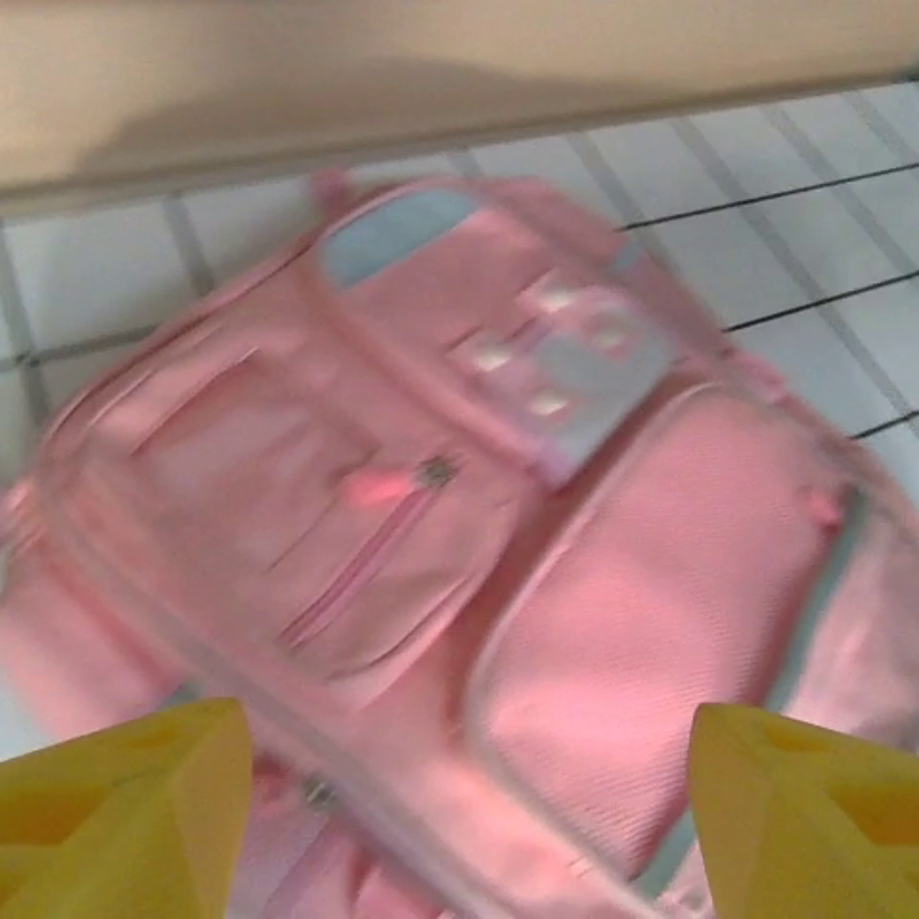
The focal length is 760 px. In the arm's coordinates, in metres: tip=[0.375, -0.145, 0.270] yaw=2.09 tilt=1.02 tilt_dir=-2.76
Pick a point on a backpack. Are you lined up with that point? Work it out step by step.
Backpack: at (448, 496)
Going straight down, the gripper lands at: (335, 856)
Gap right in the image ≈ 0.030 m
Gap up in the image ≈ 0.128 m
Image right, in the arm's axes = (cos(yaw), sin(yaw)) = (cos(2.09), sin(2.09)) = (-0.496, 0.868)
Image up, in the arm's axes = (-sin(yaw), cos(yaw)) = (-0.868, -0.496)
Move = gap right × image right + gap up × image up = 0.030 × (-0.496, 0.868) + 0.128 × (-0.868, -0.496) = (-0.126, -0.037) m
New position = tip + move = (0.375, -0.145) + (-0.126, -0.037) = (0.249, -0.182) m
Length of the move = √((-0.126)² + (-0.037)²) = 0.131 m
Lined up (within 0.02 m)? 0.131 ≥ 0.02, so no
